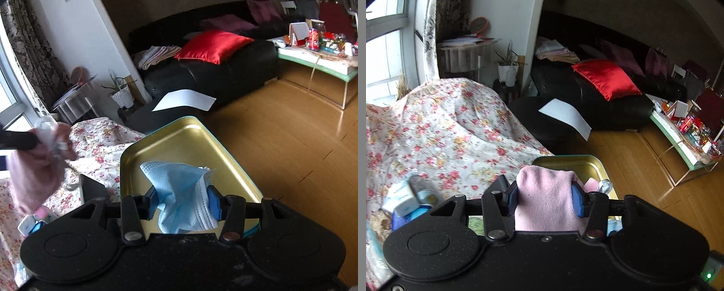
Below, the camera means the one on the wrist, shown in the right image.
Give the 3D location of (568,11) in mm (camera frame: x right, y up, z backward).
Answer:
(285, 1759, -1650)

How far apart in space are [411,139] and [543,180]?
1.554 feet

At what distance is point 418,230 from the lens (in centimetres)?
4.8

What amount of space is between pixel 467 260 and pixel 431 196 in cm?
27.1

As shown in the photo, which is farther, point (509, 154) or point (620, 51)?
point (620, 51)

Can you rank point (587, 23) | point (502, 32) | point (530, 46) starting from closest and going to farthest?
point (502, 32), point (530, 46), point (587, 23)

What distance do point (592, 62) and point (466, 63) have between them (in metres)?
0.86

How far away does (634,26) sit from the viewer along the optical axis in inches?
72.96

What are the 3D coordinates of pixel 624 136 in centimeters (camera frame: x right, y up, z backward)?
(63.2, 7.7, -125.2)

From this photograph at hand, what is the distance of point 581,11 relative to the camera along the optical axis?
1.67m

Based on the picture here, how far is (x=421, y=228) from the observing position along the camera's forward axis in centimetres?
5.0

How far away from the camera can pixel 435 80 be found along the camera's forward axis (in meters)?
0.61

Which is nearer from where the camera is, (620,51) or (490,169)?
(490,169)

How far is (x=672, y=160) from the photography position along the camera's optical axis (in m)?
1.14

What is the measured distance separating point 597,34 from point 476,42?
6.067 feet

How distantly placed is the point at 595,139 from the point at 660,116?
60.2 centimetres

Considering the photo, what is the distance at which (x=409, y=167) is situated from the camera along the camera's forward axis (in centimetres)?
31.7

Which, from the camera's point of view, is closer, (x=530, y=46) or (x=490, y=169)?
(x=490, y=169)

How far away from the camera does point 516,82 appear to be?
1033 mm

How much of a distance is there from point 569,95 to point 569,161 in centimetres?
58.3

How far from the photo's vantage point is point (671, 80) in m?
2.15

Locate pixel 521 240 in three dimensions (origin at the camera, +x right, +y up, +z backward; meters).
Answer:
(-0.010, -0.036, -0.056)

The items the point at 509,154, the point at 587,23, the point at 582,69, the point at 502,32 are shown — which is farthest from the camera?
the point at 587,23
